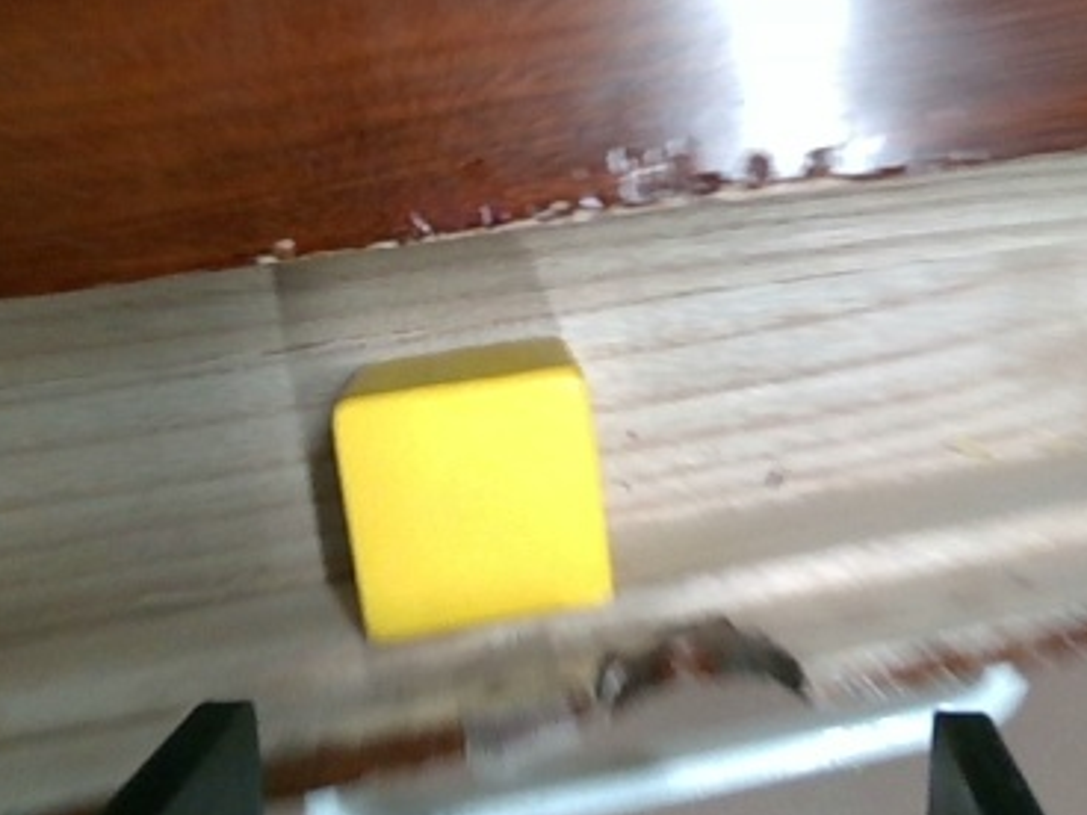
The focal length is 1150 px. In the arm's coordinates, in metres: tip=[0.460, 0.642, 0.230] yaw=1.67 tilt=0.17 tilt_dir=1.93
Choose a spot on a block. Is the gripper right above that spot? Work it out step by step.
Block: pixel (471, 491)
Spot straight below the gripper: (564, 580)
Error right in the image ≈ -0.018 m
Error up in the image ≈ 0.021 m
Image right, in the arm's axes = (cos(yaw), sin(yaw)) = (cos(1.67), sin(1.67)) = (-0.099, 0.995)
Image up, in the arm's axes = (-sin(yaw), cos(yaw)) = (-0.995, -0.099)
Move = error right * image right + error up * image up = -0.018 * (-0.099, 0.995) + 0.021 * (-0.995, -0.099) = (-0.019, -0.020) m
New position = tip + move = (0.460, 0.642) + (-0.019, -0.020) = (0.441, 0.622) m
Distance to move = sqrt((-0.019)^2 + (-0.020)^2) = 0.028 m
Lined up (within 0.02 m)? 0.028 >= 0.02, so no
